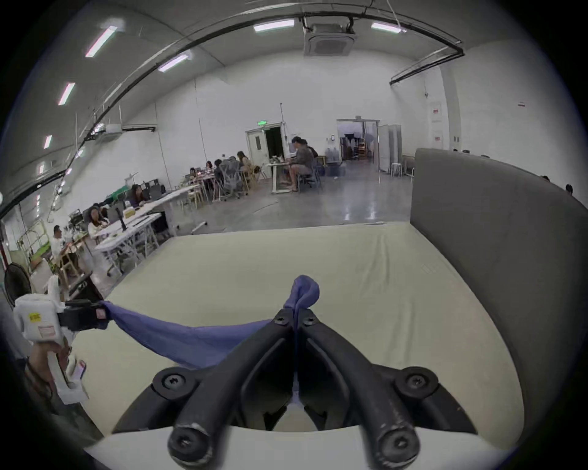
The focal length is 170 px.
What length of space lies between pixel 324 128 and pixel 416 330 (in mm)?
6839

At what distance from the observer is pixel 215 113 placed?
212.26 inches

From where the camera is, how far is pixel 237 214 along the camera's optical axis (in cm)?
324.8

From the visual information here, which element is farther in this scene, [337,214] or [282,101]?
[282,101]

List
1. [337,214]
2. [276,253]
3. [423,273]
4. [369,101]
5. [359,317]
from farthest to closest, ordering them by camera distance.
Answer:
[369,101] → [337,214] → [276,253] → [423,273] → [359,317]

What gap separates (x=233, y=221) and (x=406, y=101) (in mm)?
7828

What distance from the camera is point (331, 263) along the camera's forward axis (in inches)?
31.05

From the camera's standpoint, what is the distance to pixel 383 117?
5.179 metres

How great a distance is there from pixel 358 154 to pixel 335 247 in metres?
6.960

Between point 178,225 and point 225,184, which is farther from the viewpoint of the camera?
point 225,184

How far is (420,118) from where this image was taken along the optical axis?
488.1 cm

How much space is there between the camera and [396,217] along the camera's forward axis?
2447 millimetres

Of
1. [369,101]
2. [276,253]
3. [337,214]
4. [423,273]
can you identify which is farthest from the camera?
[369,101]

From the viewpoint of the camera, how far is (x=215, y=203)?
14.548ft

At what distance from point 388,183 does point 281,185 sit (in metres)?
3.083

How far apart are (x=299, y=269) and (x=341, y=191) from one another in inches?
141.23

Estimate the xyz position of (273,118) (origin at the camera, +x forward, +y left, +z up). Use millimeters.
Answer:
(5564, 751, 4364)

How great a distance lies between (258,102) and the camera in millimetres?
5245

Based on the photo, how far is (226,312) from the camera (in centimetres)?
58.5

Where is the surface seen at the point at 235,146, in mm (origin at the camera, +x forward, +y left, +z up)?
(6086, 2339, 3513)

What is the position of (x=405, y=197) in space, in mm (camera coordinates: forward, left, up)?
(3205, -2409, 806)

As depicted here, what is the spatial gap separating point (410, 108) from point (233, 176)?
730.7cm
